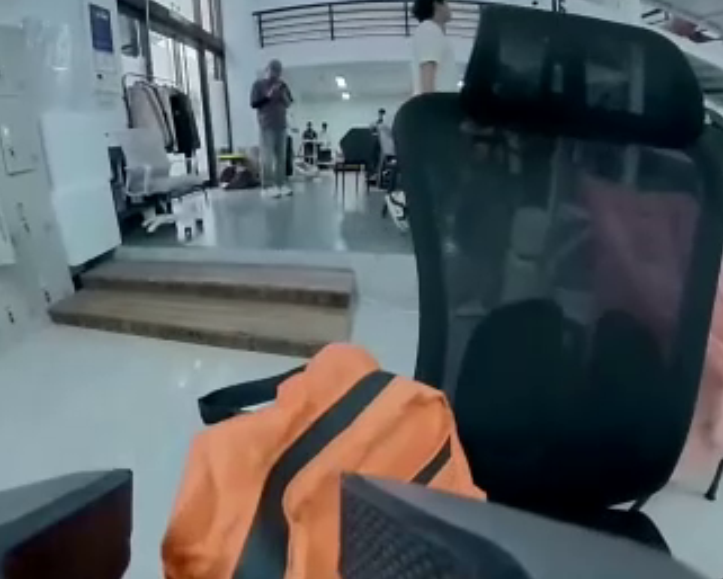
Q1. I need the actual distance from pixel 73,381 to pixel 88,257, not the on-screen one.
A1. Roughly 1.09 m

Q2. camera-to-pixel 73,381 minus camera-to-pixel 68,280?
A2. Roughly -0.54 m

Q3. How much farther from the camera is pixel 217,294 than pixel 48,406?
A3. Roughly 0.83 m

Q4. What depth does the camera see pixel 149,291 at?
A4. Roughly 1.75 m

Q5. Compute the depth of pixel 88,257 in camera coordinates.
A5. Roughly 1.77 m

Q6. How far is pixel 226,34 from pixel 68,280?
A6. Roughly 5.64 m

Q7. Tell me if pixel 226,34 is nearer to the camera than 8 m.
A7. Yes

